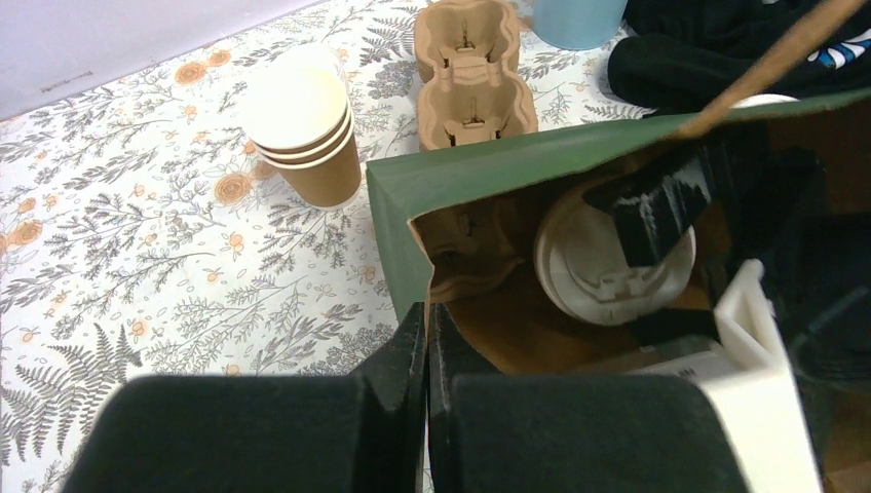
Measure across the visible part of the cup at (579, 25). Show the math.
Actual size ~ 9.8 cm
Endpoints: (534, 25), (619, 25)
Apparent size = 619 - 534 = 85 px
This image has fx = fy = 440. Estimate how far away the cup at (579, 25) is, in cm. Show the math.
Distance from the camera = focal length * actual size / apparent size = 440 * 9.8 / 85 = 50.7 cm
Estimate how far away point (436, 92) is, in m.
0.419
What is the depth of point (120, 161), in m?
0.499
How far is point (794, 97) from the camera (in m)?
0.389
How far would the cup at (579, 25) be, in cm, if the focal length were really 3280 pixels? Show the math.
Distance from the camera = focal length * actual size / apparent size = 3280 * 9.8 / 85 = 378.2 cm
